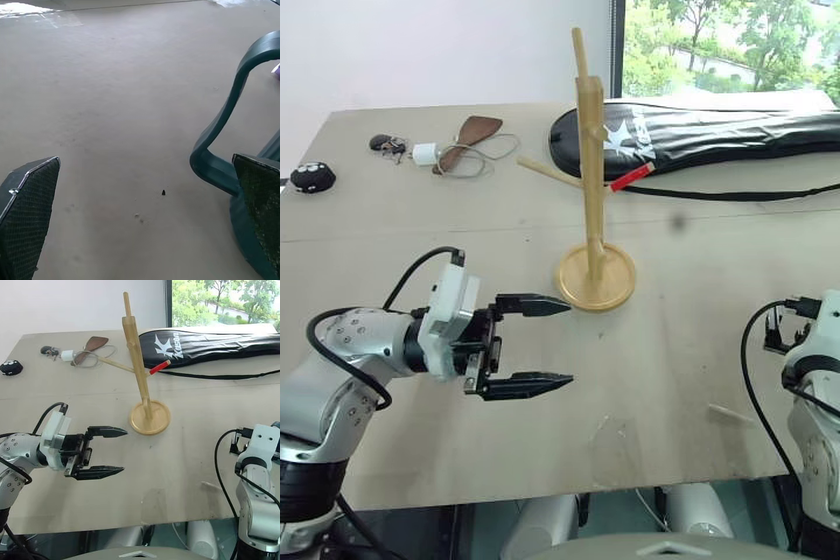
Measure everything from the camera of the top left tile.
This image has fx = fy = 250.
- viewer distance to the teal loop handle at <229, 105>: 3.5 inches
- which nearer pixel <42, 206> vs pixel <212, 214>: Pixel <42, 206>
- camera-to-pixel <61, 106> distance: 6.3 inches
- dist the teal loop handle at <229, 105> to pixel <212, 214>: 2.5 inches
